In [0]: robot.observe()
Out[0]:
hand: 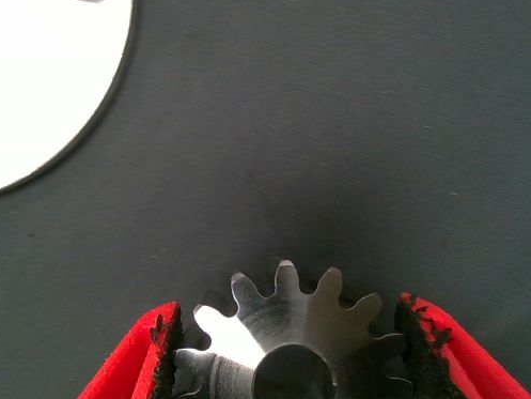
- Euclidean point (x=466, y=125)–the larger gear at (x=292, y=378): 0.105 meters
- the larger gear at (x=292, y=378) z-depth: 0.080 meters
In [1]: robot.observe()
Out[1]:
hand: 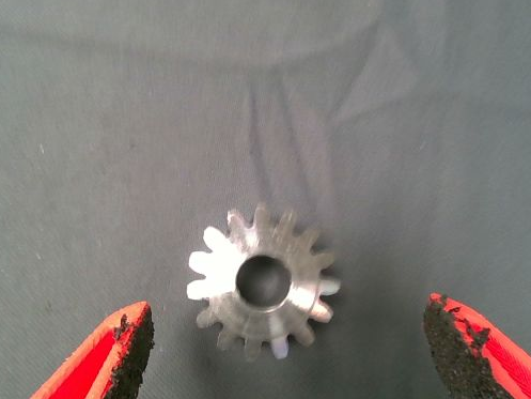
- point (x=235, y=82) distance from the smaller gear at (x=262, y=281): 0.071 meters
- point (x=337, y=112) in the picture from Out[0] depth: 0.136 meters
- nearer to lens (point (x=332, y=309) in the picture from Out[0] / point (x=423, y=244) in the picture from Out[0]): point (x=332, y=309) in the picture from Out[0]
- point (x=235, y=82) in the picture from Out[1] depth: 0.149 meters
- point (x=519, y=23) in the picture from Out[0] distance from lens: 0.138 meters
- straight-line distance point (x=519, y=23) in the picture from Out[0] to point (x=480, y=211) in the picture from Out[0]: 0.064 meters
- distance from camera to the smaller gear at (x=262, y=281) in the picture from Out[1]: 0.131 meters
